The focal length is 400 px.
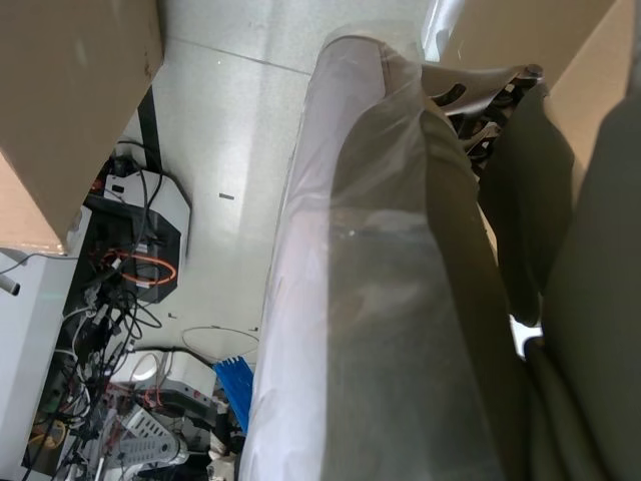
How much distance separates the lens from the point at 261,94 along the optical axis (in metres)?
0.755

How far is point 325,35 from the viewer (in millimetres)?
649

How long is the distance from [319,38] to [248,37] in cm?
12.2

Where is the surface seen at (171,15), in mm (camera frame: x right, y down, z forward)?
(-249, -370, 642)

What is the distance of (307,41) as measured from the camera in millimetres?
656

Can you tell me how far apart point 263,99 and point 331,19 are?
0.680 ft

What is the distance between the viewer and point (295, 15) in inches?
24.50

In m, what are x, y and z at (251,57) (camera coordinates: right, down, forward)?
(-0.126, -0.323, 0.694)

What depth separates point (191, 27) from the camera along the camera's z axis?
0.659 meters

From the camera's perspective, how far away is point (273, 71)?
0.709 meters

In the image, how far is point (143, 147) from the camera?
91.6 cm

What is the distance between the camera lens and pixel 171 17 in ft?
2.112

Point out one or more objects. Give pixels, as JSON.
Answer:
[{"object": "floor", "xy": [230, 121]}]
